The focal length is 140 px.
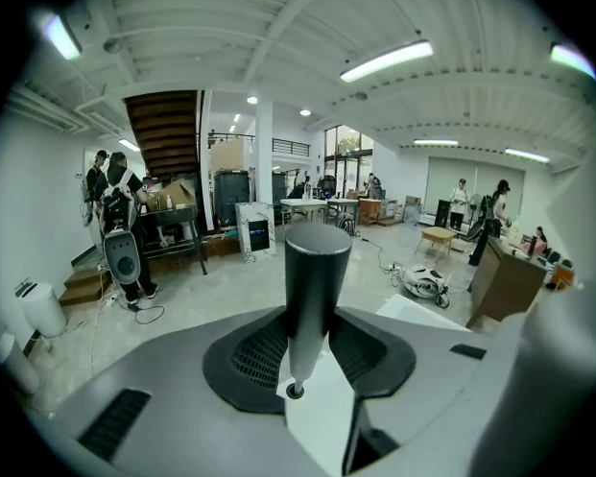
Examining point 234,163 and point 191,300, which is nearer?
point 191,300

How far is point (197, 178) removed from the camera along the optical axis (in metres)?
2.538

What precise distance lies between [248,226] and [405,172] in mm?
6032

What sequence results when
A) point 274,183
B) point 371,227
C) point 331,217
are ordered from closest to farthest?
point 274,183 → point 331,217 → point 371,227

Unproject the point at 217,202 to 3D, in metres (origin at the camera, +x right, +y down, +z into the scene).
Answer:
(-1.356, -0.595, 2.247)

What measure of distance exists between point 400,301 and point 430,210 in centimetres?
599.0

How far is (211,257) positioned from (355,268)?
2191 millimetres

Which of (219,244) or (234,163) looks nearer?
(219,244)

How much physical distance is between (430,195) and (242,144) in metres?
6.368

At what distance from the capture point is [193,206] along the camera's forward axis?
175.6 cm

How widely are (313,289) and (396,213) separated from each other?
19.910 feet

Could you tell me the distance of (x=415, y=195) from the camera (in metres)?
4.515

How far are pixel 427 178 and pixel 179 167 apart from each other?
25.564ft

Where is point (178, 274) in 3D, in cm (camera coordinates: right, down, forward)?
(-163.3, 48.3, 166.2)

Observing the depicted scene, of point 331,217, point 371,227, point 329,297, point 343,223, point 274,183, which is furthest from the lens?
point 371,227

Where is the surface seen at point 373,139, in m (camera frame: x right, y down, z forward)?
(2.250, -2.994, 3.553)

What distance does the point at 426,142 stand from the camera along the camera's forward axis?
2.613 meters

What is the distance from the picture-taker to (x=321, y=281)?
6.3 cm

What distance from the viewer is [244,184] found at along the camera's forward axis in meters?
2.324

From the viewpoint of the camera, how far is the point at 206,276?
166.4 centimetres

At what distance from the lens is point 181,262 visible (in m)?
1.882

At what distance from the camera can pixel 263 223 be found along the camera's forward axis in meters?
1.978

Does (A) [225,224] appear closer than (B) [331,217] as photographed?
Yes
